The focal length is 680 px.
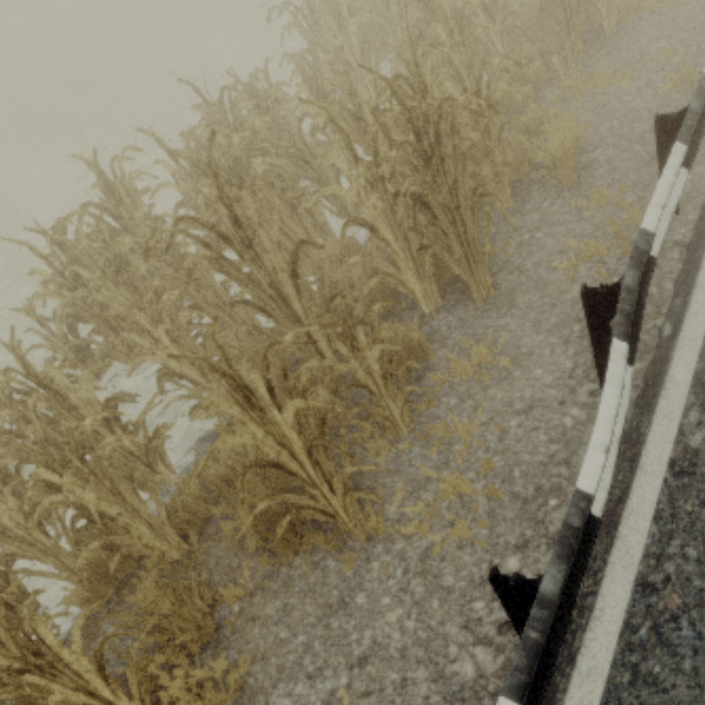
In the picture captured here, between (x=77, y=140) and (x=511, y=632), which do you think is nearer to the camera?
(x=511, y=632)

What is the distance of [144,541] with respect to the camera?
16.1ft

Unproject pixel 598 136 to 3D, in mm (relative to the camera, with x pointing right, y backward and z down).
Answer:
(2625, -6939, -2277)

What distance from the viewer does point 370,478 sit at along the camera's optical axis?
4.85 metres

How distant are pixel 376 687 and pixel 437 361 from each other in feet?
8.35

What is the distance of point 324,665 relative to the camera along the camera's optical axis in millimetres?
3958

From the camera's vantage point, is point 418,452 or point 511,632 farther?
point 418,452

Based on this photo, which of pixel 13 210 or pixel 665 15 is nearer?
pixel 665 15

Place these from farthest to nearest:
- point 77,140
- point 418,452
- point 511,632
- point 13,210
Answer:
point 77,140 > point 13,210 > point 418,452 > point 511,632

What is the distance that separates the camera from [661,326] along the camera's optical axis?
4.67m

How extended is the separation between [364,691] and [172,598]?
4.02ft

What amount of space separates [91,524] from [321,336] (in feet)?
6.99

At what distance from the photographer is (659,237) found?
4274mm

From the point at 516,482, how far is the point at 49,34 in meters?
29.8

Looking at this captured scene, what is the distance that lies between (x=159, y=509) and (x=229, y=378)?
1751mm

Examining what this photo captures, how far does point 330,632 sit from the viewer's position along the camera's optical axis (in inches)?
161

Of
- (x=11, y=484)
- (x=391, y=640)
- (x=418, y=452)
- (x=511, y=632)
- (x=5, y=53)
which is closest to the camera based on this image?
(x=511, y=632)

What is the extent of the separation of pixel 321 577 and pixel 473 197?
2.95 metres

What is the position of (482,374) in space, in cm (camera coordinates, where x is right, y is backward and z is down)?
(101, -504, 18)

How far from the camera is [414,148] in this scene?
188 inches

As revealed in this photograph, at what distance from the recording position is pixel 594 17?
9.03m

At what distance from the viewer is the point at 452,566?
160 inches

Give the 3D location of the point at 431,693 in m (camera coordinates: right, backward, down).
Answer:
(0.44, -3.57, 1.86)
